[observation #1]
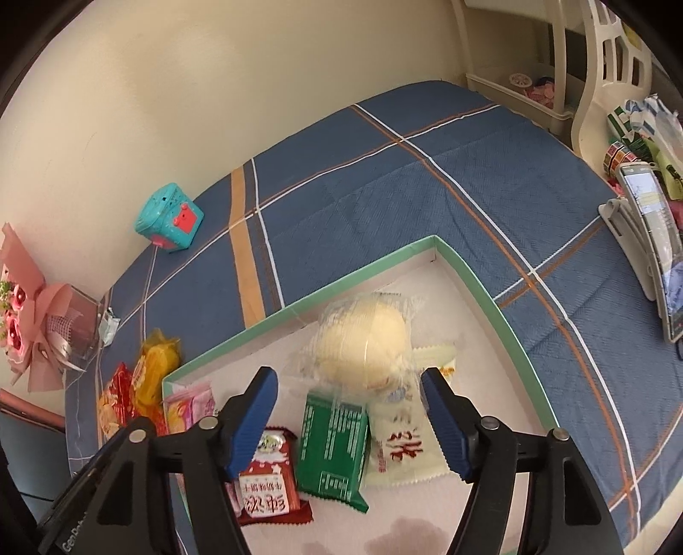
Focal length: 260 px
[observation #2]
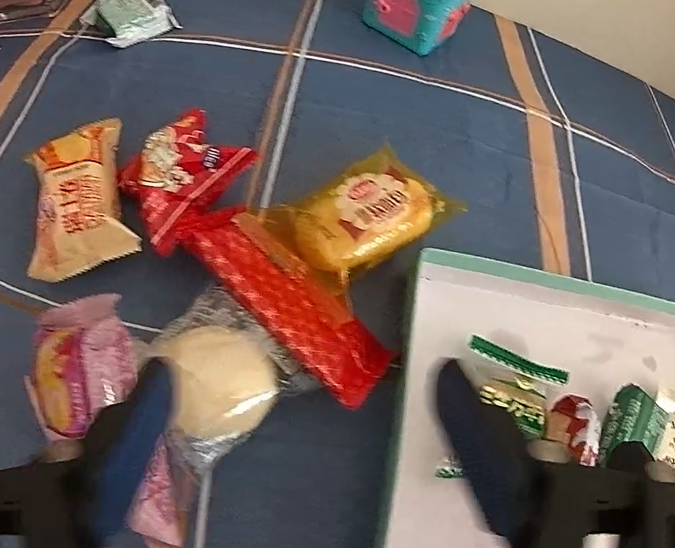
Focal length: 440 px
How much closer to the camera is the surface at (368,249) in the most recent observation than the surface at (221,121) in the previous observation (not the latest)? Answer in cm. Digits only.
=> 10.6
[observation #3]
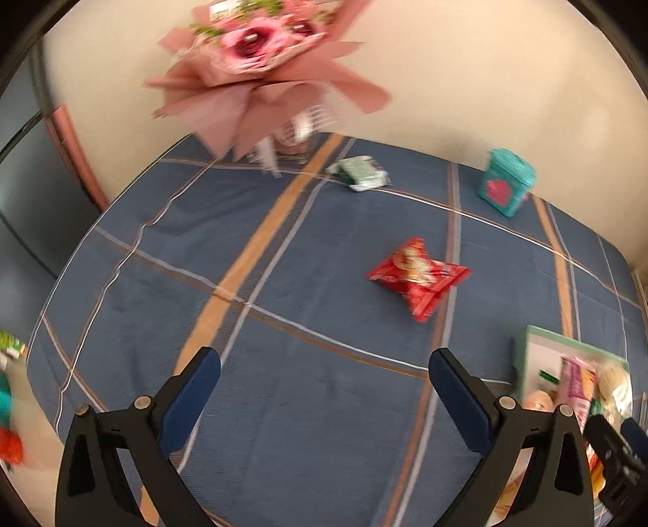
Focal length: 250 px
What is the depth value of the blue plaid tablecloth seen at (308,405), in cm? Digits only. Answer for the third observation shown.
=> 19.4
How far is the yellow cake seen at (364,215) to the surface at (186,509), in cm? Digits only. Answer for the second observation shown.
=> 16.8
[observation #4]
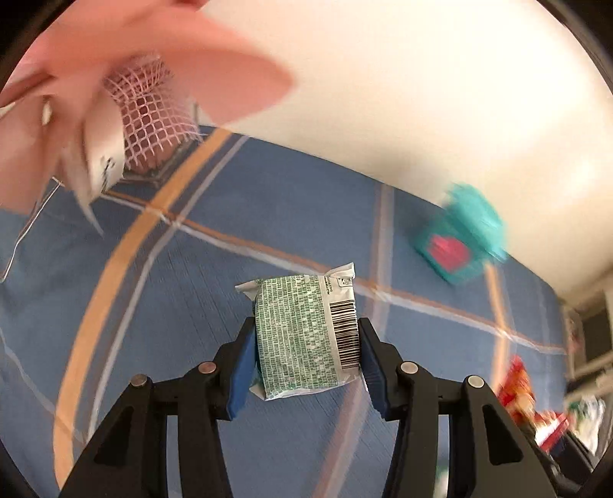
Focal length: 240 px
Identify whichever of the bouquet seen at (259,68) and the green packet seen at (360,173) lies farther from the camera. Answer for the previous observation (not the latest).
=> green packet
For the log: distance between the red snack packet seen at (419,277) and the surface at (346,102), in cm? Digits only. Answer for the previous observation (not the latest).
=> 36.7
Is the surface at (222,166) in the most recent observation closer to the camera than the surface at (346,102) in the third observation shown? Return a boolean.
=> True
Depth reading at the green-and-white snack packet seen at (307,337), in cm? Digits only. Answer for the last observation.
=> 9.6
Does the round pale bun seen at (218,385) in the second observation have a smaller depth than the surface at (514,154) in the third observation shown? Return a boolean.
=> True
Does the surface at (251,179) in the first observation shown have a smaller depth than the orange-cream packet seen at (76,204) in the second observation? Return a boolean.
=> False
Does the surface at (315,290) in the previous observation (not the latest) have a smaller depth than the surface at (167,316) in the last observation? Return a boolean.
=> False
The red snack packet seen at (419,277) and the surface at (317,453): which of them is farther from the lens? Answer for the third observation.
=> red snack packet seen at (419,277)
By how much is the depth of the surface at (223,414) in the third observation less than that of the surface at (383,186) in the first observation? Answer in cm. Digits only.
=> 6.2
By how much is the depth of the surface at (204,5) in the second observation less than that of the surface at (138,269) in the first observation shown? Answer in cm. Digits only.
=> 7.3
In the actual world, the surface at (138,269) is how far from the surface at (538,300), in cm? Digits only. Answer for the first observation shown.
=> 60.0
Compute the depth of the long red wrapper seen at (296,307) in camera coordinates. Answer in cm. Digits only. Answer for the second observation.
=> 20.2
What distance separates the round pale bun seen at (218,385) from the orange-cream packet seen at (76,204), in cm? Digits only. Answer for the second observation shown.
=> 11.7
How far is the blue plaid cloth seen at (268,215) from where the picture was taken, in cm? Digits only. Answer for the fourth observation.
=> 20.0
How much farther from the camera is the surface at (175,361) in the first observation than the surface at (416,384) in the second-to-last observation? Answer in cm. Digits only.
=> 3.6
